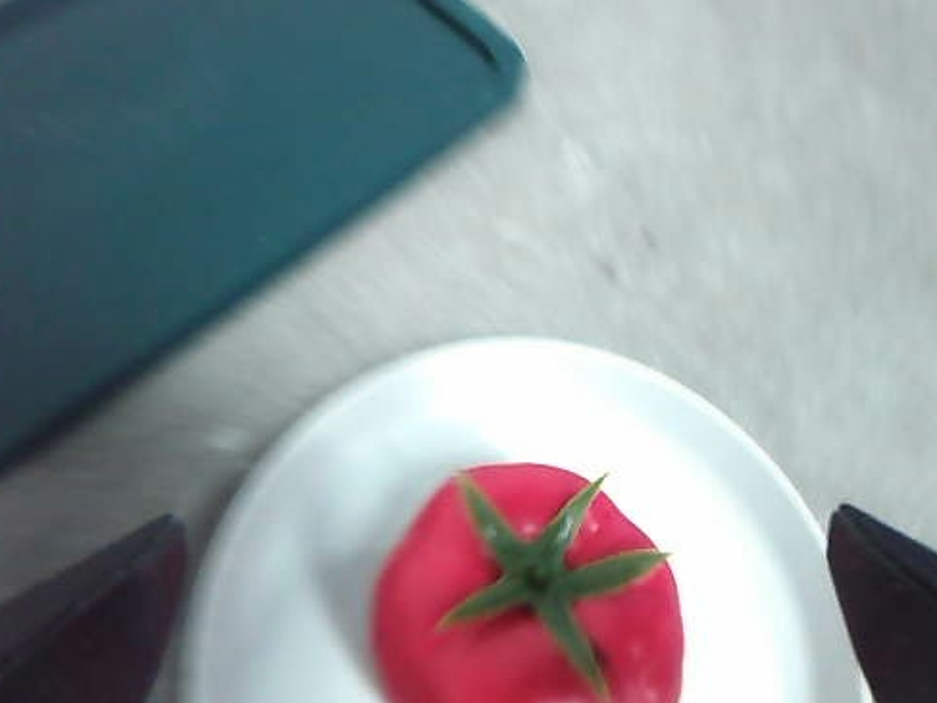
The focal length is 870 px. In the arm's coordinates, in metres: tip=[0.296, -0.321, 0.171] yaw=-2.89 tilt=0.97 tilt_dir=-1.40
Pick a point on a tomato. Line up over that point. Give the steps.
Tomato: at (528, 669)
Spot straight below the gripper: (473, 685)
Offset right in the picture ≈ 0.012 m
Offset up in the picture ≈ 0.003 m
Picture right, in the arm's axes = (cos(yaw), sin(yaw)) = (cos(-2.89), sin(-2.89)) = (-0.969, -0.249)
Picture up, in the arm's axes = (-sin(yaw), cos(yaw)) = (0.249, -0.969)
Move = offset right × picture right + offset up × picture up = 0.012 × (-0.969, -0.249) + 0.003 × (0.249, -0.969) = (-0.011, -0.006) m
Target = tip + move = (0.296, -0.321) + (-0.011, -0.006) = (0.285, -0.327) m
Length of the move = √((-0.011)² + (-0.006)²) = 0.013 m
Already lined up (within 0.02 m)? 0.013 < 0.02, so yes
